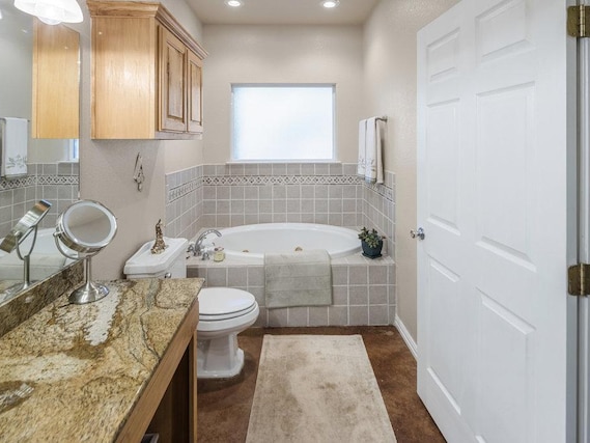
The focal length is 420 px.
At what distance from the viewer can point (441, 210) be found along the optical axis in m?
1.87

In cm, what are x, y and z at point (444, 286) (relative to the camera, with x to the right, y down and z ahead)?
(66, 29, 186)

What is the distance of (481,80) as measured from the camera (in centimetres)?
151

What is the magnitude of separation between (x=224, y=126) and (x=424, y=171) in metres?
2.88

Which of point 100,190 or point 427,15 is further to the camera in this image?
point 427,15

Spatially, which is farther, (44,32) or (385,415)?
(385,415)

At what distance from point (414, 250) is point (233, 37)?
296 cm

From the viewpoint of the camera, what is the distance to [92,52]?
73.6 inches

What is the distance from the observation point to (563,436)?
1.16 metres

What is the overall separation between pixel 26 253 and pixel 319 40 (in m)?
3.78

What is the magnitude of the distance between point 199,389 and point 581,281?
1925 millimetres

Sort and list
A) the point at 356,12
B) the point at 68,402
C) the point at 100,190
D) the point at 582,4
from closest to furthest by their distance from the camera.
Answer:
the point at 68,402, the point at 582,4, the point at 100,190, the point at 356,12

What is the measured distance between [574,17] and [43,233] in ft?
5.79

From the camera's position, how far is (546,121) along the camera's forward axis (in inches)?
46.5

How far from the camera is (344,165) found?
449 cm

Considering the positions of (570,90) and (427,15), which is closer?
(570,90)

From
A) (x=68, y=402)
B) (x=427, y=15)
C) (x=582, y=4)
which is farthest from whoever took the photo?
(x=427, y=15)

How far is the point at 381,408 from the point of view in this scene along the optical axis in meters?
2.14

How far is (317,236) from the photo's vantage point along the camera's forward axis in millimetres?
4382

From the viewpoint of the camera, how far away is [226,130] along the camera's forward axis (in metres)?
4.45

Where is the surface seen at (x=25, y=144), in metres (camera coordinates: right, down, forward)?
(-0.88, -0.25, 1.36)

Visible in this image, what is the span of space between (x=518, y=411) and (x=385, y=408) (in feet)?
2.93

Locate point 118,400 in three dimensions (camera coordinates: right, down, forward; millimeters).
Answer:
(-352, 358, 831)
